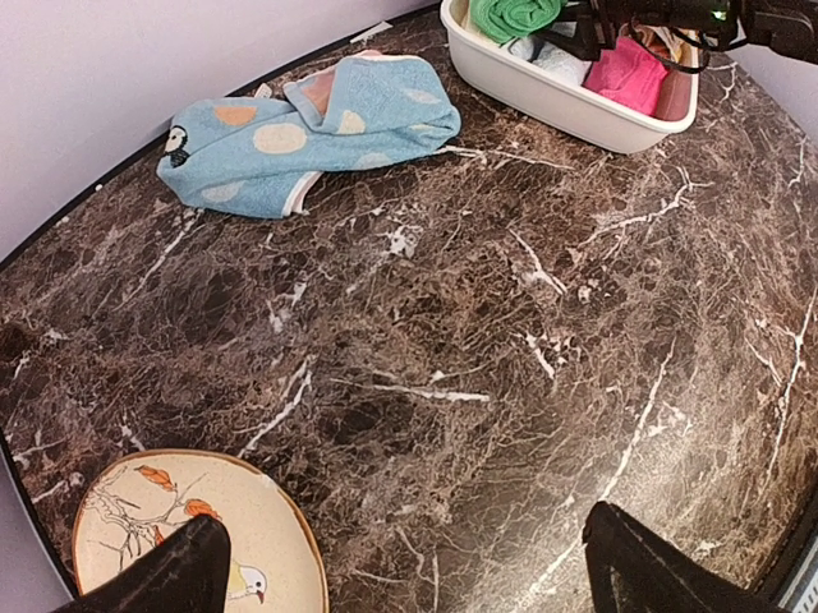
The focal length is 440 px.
Lateral shift needed to align the end effector with the pink cloth near (629,75)? Looks like 22.6 cm to the right.
How far is the white tub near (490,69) from my fingertips? 39.7 cm, roughly.
left or right of the jaws: the plain bright green terry-cloth towel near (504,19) Should be right.
Based on the hand-eye camera, up or down to aim at the pink cloth near (629,75)? Shift up, then it points at the pink cloth near (629,75).
Going 50 cm along the direction the fingers point: short of the pink cloth near (629,75) still? Write 1 for yes and 0 for no. 0
